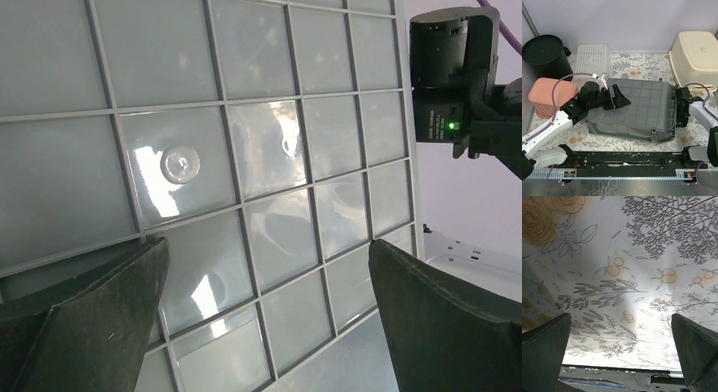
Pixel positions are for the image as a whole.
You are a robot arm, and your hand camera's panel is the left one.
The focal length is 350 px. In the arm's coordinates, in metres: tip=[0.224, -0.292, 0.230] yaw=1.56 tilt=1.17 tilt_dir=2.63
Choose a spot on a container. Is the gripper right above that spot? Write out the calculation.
Container: at (171, 98)
Where the gripper would land: (202, 240)
Gap right in the image ~ -0.022 m
Gap up in the image ~ 0.068 m
Image right, in the arm's axes = (cos(yaw), sin(yaw)) = (cos(1.56), sin(1.56)) = (0.011, 1.000)
Image up, in the arm's axes = (-sin(yaw), cos(yaw)) = (-1.000, 0.011)
Move = gap right * image right + gap up * image up = -0.022 * (0.011, 1.000) + 0.068 * (-1.000, 0.011) = (-0.068, -0.021) m
Target = tip + move = (0.224, -0.292) + (-0.068, -0.021) = (0.156, -0.313) m
Distance to move = sqrt((-0.068)**2 + (-0.021)**2) = 0.071 m
Lined up (within 0.02 m)? 0.071 >= 0.02, so no
